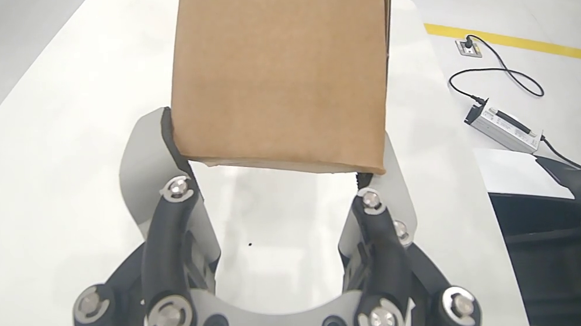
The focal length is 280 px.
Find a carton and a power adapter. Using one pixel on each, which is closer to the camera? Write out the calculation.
Carton: at (280, 59), depth ≈ 10.5 cm
Power adapter: at (504, 123), depth ≈ 109.0 cm
Compare the depths: 10.5 < 109.0
Answer: carton
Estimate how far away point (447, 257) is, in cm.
27.7
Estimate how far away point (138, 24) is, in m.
0.427
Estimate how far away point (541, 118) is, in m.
1.214
